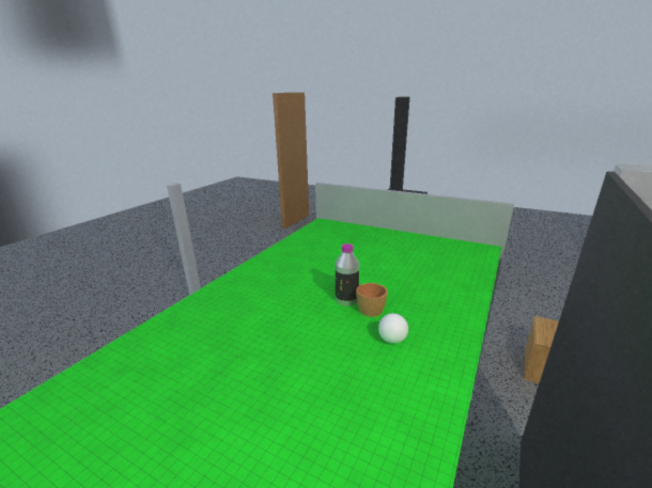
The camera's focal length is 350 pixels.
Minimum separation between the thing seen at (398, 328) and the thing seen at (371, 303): 2 inches
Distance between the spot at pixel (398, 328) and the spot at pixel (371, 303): 5 inches
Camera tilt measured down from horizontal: 23°
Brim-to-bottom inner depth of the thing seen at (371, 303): 2 inches
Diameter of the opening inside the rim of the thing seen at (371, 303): 3 inches
